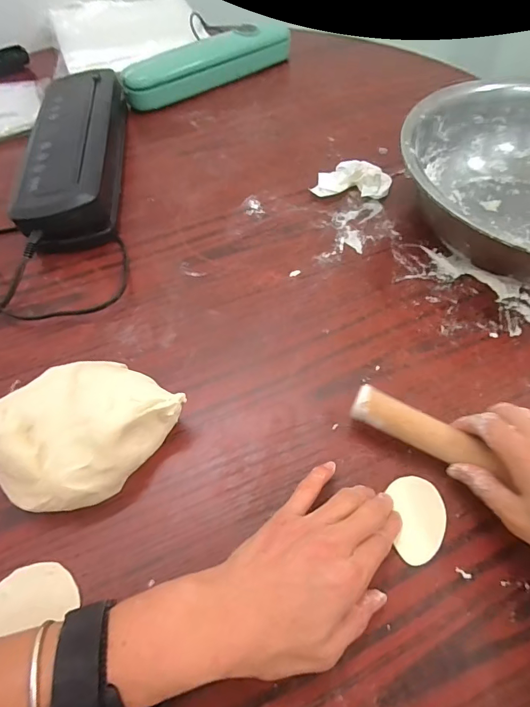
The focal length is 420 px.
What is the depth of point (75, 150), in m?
0.528
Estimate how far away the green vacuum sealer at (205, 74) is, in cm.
68.8
